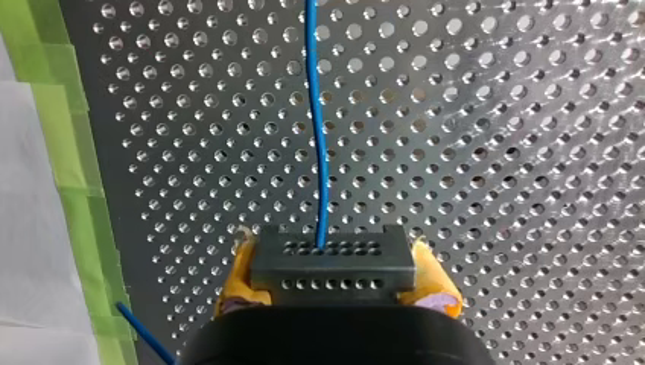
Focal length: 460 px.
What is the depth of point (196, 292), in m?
0.391
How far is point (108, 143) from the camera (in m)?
0.341
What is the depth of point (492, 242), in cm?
33.1
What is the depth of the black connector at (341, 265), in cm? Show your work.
Real size ≈ 4.2 cm
Edges: (250, 265), (414, 265)
Size in the image = 414 − 250 = 164 px
Distance from the camera = focal length × real size ÷ size in the image = 460 × 4.2 ÷ 164 = 11.8 cm
